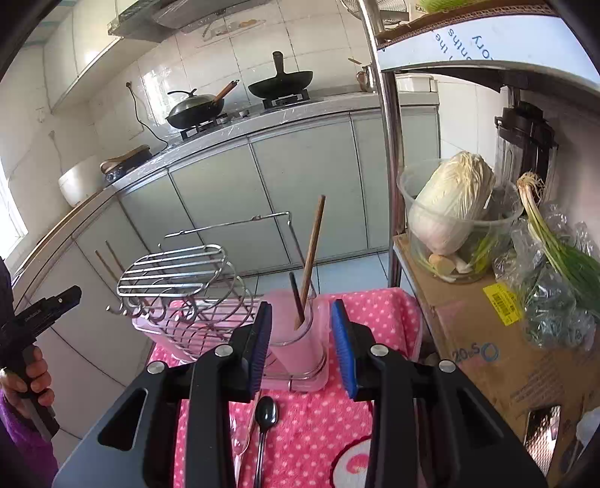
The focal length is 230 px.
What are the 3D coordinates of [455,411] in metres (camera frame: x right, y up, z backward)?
(0.046, -0.048, -0.043)

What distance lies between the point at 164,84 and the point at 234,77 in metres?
0.490

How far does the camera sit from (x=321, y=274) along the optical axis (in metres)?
1.168

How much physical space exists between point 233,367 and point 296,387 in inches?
10.06

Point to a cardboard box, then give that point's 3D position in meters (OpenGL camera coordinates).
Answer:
(484, 338), at (0.275, -0.136, -0.245)

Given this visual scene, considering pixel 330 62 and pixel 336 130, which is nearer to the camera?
pixel 336 130

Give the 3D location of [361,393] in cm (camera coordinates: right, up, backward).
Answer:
(2.0, -4.9, -6.4)

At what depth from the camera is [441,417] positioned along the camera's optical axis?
1.79 inches

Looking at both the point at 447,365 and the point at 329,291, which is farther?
the point at 329,291

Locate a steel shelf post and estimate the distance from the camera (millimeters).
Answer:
[390,158], 398 millimeters

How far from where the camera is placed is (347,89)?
3.637 ft

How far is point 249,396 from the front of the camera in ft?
0.213

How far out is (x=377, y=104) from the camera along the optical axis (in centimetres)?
70.0

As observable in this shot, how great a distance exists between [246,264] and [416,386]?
3.854 ft

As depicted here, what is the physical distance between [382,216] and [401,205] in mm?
586

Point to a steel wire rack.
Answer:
(180, 278)

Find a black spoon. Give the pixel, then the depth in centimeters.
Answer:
[264, 415], 27.0 centimeters

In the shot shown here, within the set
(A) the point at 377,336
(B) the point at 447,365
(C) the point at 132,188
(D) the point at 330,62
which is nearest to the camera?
(B) the point at 447,365

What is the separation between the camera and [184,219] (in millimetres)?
1002

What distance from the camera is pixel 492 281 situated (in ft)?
1.015

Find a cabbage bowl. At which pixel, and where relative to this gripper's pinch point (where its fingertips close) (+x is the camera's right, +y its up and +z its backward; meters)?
(450, 210), offset (0.228, 0.093, -0.169)

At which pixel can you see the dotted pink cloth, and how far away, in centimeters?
(311, 443), 23.0 centimeters

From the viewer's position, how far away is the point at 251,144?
2.656 feet
